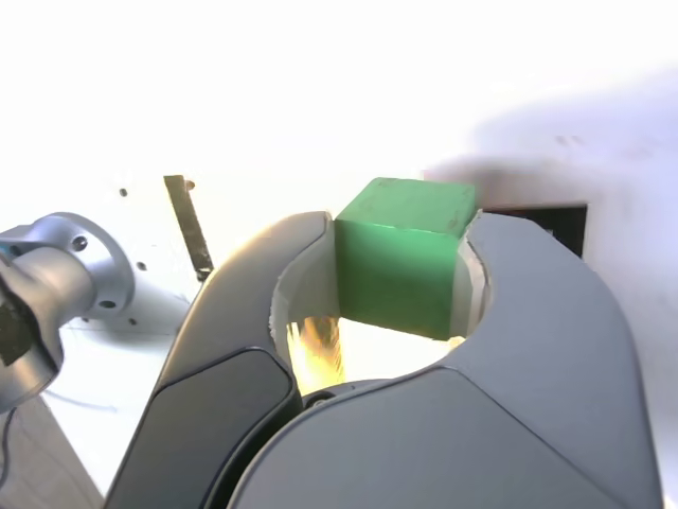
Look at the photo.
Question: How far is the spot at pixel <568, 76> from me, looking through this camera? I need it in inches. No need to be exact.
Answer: Roughly 9 in.

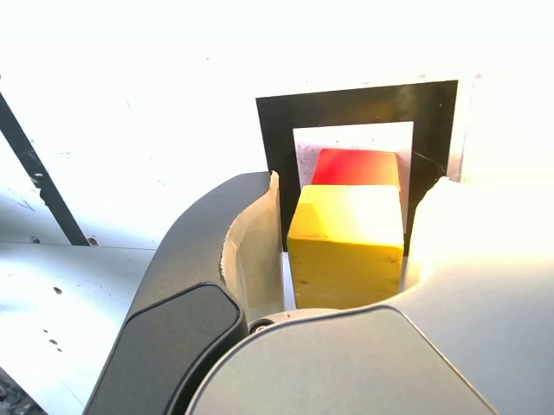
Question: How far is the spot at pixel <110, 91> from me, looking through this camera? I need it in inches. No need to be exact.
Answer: Roughly 8 in.

